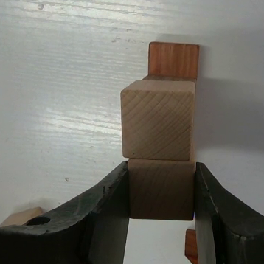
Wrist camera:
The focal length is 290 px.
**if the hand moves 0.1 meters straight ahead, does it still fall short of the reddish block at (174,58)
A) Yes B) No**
B

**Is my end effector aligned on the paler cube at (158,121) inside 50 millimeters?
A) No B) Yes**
B

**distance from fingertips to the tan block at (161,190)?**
19 millimeters.

